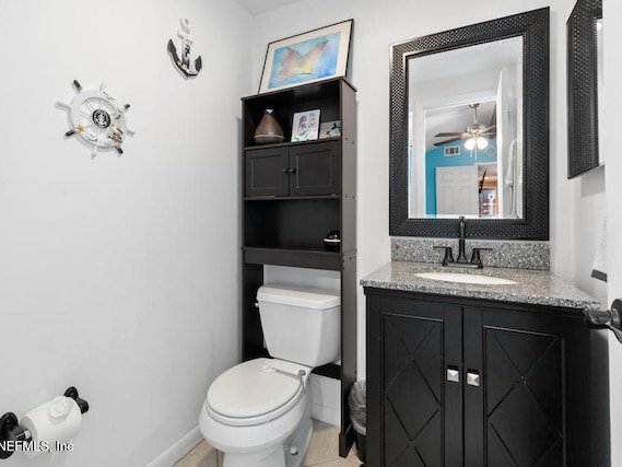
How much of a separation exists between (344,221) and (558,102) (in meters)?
1.10

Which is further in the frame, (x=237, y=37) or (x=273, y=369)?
(x=237, y=37)

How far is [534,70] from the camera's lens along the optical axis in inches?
61.1

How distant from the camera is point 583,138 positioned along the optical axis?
1.28 meters

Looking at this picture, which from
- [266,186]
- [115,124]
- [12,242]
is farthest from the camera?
[266,186]

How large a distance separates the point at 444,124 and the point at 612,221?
4.16 feet

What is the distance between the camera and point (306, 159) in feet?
5.97

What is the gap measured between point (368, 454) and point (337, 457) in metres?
0.41

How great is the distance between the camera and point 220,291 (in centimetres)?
192

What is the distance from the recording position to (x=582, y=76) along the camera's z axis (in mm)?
1305

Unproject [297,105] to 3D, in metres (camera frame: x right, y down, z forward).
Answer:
(-0.09, -0.81, 2.09)

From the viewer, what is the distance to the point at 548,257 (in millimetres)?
1543

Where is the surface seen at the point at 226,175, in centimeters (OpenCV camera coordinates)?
(-51, -35, 197)

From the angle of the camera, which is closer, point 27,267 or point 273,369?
point 27,267

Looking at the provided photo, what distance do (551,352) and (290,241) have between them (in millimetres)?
1423

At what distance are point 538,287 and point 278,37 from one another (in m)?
2.04

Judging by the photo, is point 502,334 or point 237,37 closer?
point 502,334

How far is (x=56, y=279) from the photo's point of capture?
45.8 inches

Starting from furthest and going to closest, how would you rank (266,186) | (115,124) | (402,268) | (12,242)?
(266,186)
(402,268)
(115,124)
(12,242)

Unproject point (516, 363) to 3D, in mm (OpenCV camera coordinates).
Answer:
(690, 438, 1136)

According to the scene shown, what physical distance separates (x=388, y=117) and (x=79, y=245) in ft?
5.26

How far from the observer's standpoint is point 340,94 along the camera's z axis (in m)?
1.73

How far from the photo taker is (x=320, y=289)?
197cm
